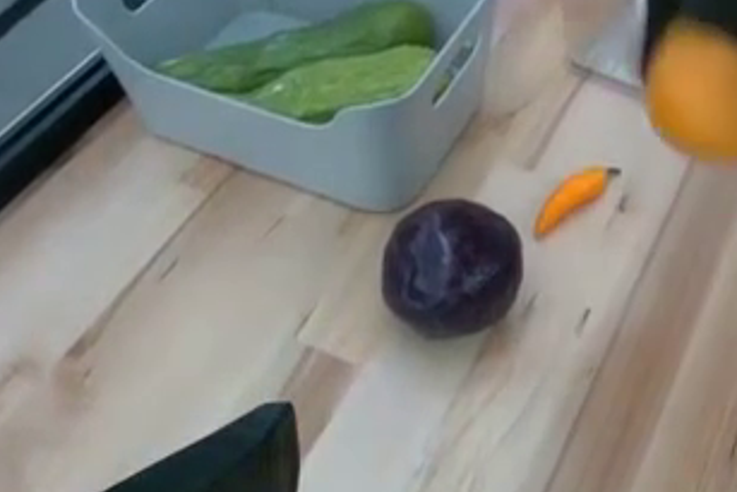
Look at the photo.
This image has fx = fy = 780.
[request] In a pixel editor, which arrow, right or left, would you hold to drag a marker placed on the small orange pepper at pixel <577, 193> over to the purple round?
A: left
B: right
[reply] A
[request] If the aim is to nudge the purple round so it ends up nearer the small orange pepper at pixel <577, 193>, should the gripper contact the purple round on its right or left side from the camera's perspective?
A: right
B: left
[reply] B
